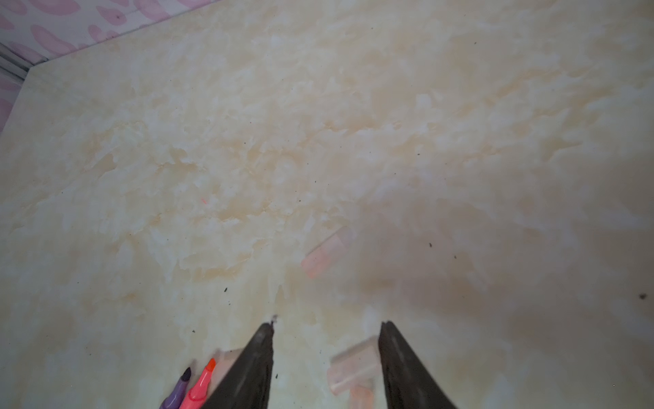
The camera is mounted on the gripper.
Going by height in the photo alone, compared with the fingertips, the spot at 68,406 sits lower.
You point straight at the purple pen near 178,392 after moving 11 centimeters left and 12 centimeters down.
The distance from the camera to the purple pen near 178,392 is 18 centimeters.
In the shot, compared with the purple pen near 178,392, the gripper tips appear higher.
